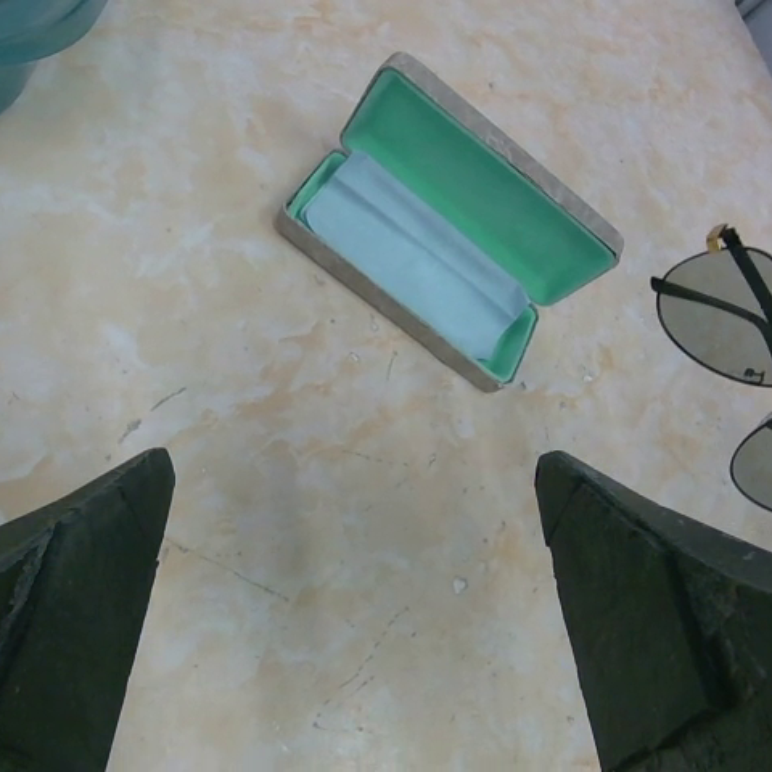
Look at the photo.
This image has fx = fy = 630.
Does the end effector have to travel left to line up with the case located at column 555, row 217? No.
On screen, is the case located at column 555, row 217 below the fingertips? No.
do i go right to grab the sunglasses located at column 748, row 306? Yes.
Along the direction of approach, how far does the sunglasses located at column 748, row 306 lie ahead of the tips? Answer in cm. 10.3 centimetres.
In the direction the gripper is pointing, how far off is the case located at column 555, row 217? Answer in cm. 20.0 centimetres.
